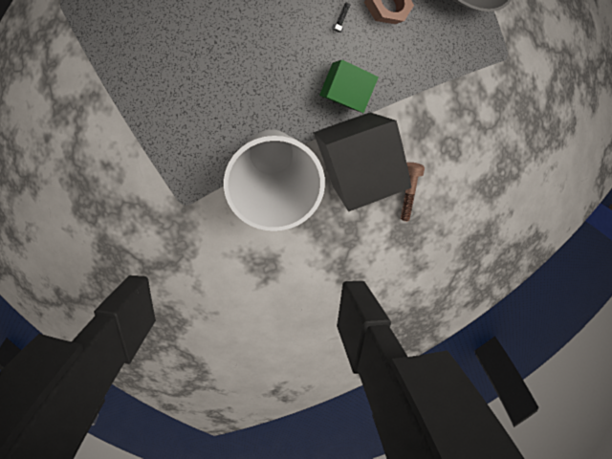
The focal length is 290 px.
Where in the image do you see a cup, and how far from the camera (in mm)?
[273,182], 268 mm

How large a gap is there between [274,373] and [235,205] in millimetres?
374

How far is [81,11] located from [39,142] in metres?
0.162

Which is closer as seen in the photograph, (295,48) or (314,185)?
(314,185)

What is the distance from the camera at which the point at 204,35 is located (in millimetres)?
211

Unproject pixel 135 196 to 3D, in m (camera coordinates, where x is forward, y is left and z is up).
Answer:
(0.277, 0.189, 0.037)

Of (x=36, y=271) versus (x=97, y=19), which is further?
(x=36, y=271)

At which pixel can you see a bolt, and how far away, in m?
[409,194], 0.303 m

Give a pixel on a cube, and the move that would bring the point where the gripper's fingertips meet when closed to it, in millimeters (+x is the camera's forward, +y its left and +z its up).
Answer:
[348, 85], offset (109, -64, 153)

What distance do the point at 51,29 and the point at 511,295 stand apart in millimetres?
2524

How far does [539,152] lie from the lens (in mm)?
317

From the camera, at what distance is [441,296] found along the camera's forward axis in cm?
41.6

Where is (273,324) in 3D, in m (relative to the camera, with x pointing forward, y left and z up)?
(0.394, 0.044, -0.137)

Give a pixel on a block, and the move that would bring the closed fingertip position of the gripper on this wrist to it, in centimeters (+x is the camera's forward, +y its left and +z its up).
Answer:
[364,159], offset (11.5, -7.4, 8.8)

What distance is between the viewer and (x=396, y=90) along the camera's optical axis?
26.0 centimetres

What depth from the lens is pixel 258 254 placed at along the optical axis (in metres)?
0.334

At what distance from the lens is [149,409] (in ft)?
6.420

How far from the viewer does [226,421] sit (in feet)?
1.793

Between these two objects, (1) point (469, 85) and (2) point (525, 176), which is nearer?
(1) point (469, 85)

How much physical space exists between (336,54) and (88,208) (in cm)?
32.7

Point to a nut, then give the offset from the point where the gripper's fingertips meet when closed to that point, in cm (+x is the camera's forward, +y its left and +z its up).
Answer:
(388, 16), offset (9.4, -10.8, 22.4)

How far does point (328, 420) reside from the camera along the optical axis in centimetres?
225.4
